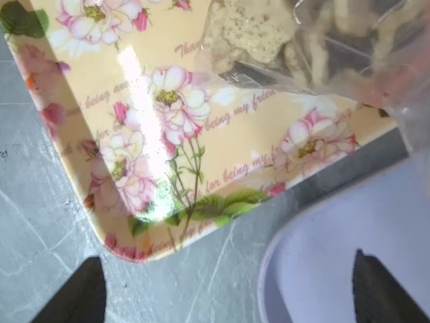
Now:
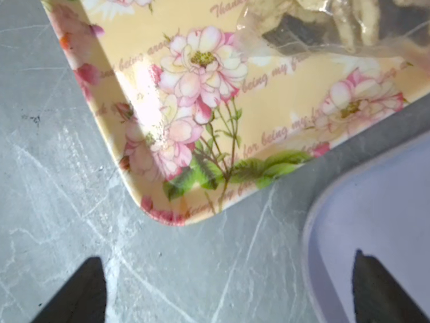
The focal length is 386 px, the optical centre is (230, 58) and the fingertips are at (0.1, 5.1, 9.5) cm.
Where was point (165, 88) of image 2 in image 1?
[130, 125]
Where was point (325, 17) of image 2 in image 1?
[274, 66]
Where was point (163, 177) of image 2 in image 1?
[128, 212]
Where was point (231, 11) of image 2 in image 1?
[194, 51]
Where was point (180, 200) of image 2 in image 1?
[144, 235]
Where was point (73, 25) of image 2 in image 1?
[39, 64]
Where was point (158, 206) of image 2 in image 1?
[122, 243]
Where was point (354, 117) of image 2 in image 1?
[309, 158]
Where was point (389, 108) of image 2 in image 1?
[342, 150]
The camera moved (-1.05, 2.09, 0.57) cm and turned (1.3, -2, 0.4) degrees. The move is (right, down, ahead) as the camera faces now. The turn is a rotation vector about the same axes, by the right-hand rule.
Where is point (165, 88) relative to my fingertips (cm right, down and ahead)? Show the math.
Match in image 1: (130, 125)
Lens distortion: small
With the camera's turn undone = (130, 125) rotated by (-1.3, 2, -0.4) degrees = (144, 134)
Shift in y = 134 - 88 = 46 px
Pixels from centre = 134 - 58 = 76 px
Depth = (focal length * move down - pixels from centre * move ahead) / shift = (386 * 2.09 - 76 * 0.57) / 46 = (806.74 - 43.32) / 46 = 763.42 / 46 = 16.6 cm
Right of the camera = (x - centre x) * depth / focal length = (165 - 230) * 16.6 / 386 = -2.8 cm
Down from the camera = (y - centre y) * depth / focal length = (88 - 58) * 16.6 / 386 = 1.3 cm
From the fingertips = (right, down, depth) - fingertips = (-2.8, 1.3, 16.6) - (0.1, 5.1, 9.5) = (-2.9, -3.8, 7.1) cm
Between the fingers? no
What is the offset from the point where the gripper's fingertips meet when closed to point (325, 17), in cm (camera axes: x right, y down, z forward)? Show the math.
Match in image 1: (274, 66)
Lens distortion: small
With the camera's turn undone = (274, 66) rotated by (-1.3, 2, -0.4) degrees = (288, 74)
Shift in y = 74 - 17 = 57 px
Pixels from centre = 74 - 58 = 16 px
Depth = (focal length * move down - pixels from centre * move ahead) / shift = (386 * 2.09 - 16 * 0.57) / 57 = (806.74 - 9.12) / 57 = 797.62 / 57 = 14.0 cm
Right of the camera = (x - centre x) * depth / focal length = (325 - 230) * 14.0 / 386 = 3.4 cm
Down from the camera = (y - centre y) * depth / focal length = (17 - 58) * 14.0 / 386 = -1.5 cm
From the fingertips = (right, down, depth) - fingertips = (3.4, -1.5, 14.0) - (0.1, 5.1, 9.5) = (3.3, -6.6, 4.5) cm
Between the fingers? no
